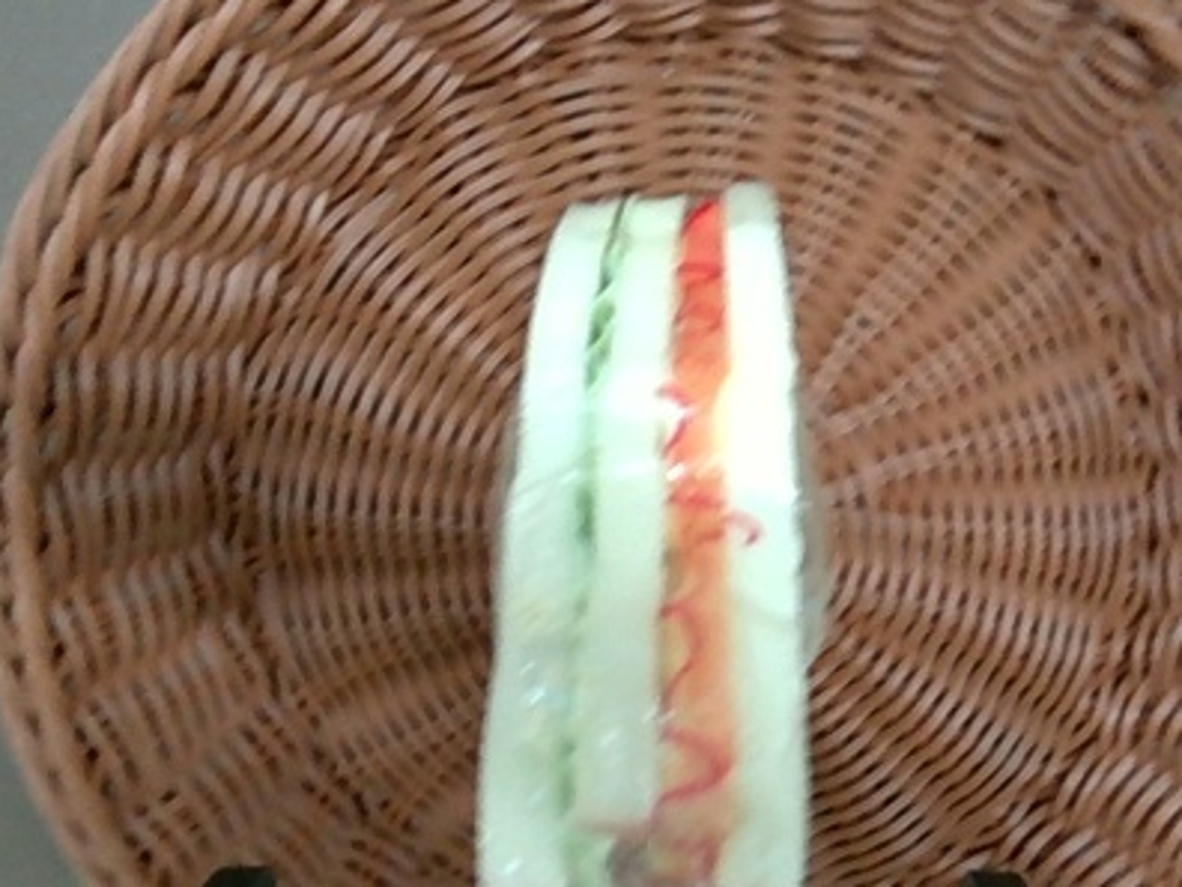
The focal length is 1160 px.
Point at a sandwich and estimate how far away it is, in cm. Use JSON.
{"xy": [646, 595], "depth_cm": 18.5}
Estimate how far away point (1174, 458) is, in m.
0.270
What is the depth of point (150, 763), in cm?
24.8
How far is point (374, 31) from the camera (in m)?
0.234
